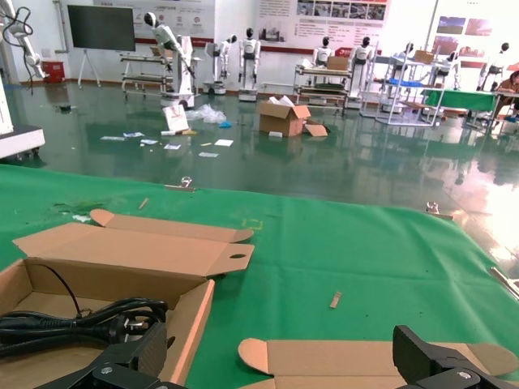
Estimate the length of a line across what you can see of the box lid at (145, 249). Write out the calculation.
True span ~ 32.1 cm
Opposite edges: (25, 237), (248, 261)
Span in pixels = sqrt((248 - 25)**2 + (261 - 237)**2) = 224 px
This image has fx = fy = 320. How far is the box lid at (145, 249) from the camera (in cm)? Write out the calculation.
Depth = focal length * true span / span in pixels = 320 * 32.1 / 224 = 45.9 cm
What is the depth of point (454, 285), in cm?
50.1
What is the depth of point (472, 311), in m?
0.451
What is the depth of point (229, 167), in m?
3.135
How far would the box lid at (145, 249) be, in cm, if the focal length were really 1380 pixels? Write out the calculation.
Depth = focal length * true span / span in pixels = 1380 * 32.1 / 224 = 197.8 cm
